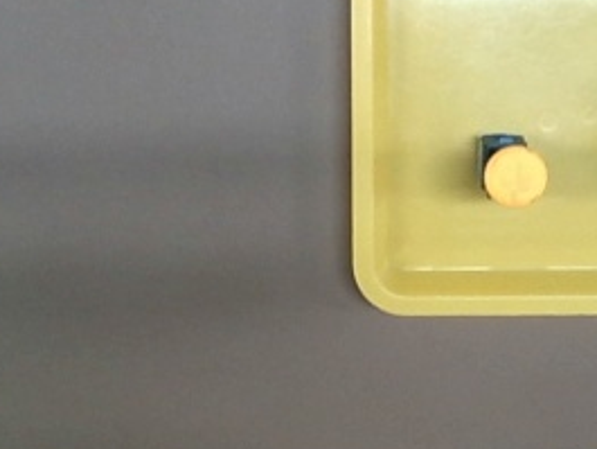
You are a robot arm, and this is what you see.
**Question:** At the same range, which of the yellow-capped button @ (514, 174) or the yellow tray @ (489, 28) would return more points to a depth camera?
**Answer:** the yellow tray

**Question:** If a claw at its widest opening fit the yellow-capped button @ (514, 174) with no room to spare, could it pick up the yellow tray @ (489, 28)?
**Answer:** no

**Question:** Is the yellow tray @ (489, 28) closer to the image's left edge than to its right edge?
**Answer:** no

